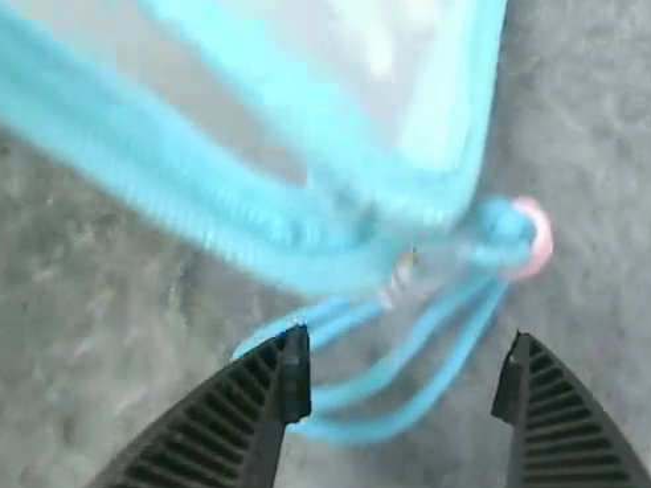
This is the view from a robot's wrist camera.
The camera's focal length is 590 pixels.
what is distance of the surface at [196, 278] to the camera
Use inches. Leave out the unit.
6.9
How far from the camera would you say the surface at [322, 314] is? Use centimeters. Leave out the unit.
17.9
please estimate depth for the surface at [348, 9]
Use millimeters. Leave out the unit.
198
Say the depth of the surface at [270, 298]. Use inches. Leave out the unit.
7.0
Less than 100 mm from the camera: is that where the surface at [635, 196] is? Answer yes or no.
no
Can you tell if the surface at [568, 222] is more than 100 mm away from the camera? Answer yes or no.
yes
